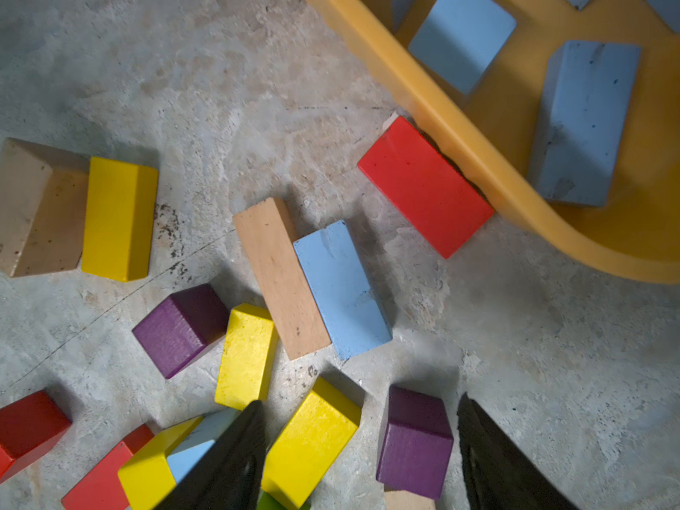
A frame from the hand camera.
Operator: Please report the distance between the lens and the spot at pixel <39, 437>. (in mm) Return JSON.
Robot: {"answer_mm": 179}
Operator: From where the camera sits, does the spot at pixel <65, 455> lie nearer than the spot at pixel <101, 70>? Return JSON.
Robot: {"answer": false}
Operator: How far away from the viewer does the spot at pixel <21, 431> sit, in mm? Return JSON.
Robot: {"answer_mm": 176}
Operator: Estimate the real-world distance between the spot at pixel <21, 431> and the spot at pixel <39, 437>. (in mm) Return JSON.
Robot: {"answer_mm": 9}
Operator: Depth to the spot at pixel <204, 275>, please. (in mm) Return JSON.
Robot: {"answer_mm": 170}
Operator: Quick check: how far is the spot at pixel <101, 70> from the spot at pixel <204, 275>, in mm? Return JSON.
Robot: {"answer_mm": 123}
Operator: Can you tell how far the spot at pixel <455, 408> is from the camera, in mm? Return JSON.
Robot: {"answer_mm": 151}
